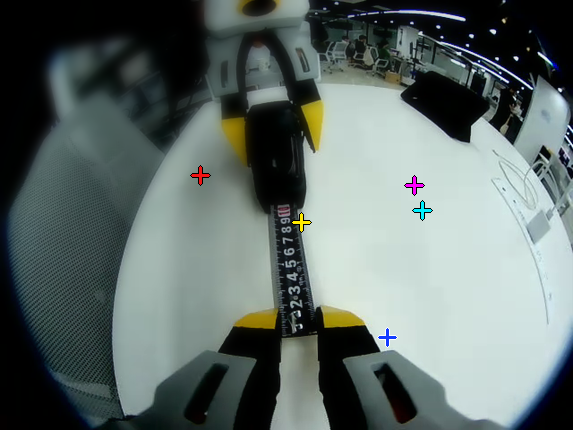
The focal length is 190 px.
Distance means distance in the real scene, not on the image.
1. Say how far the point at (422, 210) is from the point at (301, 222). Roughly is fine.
In the real scene, the point at (422, 210) and the point at (301, 222) are separated by 13 cm, point to point.
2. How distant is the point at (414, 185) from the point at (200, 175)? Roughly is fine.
Measured in 3D, the distance from the point at (200, 175) to the point at (414, 185) is 27 cm.
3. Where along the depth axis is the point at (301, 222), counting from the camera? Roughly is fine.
Relative to the camera, the point at (301, 222) sits at a depth of 17 cm.
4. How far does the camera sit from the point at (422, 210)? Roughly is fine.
The distance between the lens and the point at (422, 210) is 17 cm.
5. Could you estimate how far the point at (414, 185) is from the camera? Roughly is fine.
From the lens, the point at (414, 185) is about 19 cm away.
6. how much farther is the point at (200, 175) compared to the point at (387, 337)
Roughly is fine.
With the point at (387, 337) set to zero depth, the point at (200, 175) sits at 12 cm.
